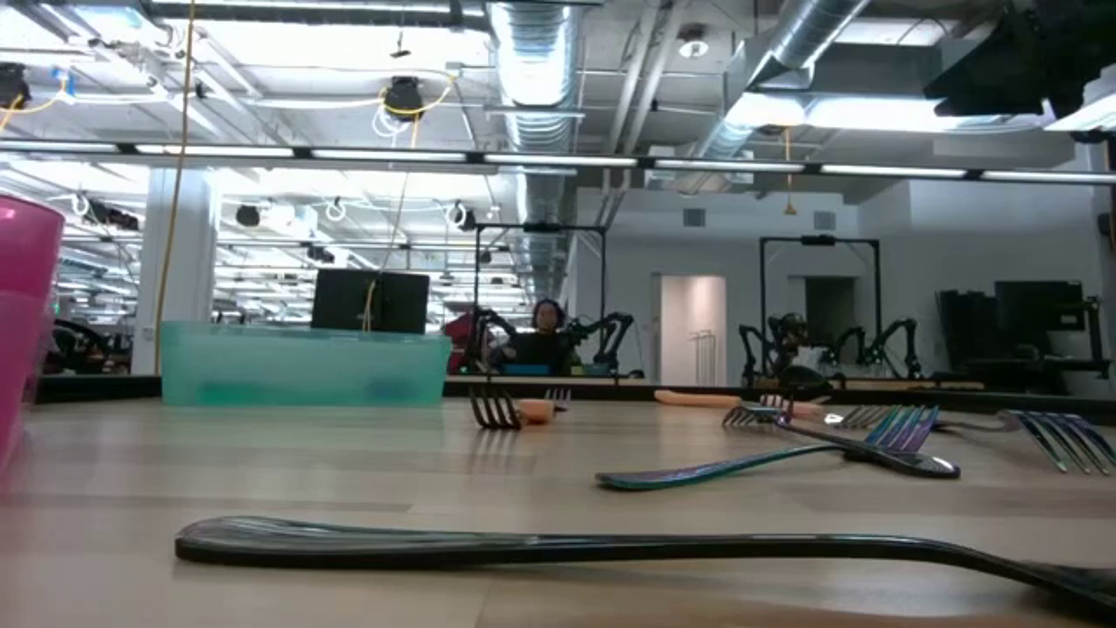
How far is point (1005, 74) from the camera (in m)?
0.429
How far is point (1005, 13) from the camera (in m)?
0.425
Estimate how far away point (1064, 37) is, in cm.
37.3
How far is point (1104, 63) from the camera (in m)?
0.423
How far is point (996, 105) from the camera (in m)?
0.490
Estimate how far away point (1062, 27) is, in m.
0.370
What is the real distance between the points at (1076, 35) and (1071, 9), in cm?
1.7
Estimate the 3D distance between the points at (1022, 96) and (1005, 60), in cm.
6.9
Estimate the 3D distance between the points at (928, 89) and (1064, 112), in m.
0.133
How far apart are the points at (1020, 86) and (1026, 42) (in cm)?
9.1
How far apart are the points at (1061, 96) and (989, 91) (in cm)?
7.5
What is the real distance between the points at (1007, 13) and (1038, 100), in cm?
9.5
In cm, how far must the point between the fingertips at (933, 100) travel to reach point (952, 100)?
2.6
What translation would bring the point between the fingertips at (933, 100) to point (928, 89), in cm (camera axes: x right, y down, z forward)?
-1.9, 0.0, -2.2
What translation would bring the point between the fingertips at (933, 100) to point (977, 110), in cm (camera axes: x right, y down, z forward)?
3.8, 0.9, -0.1
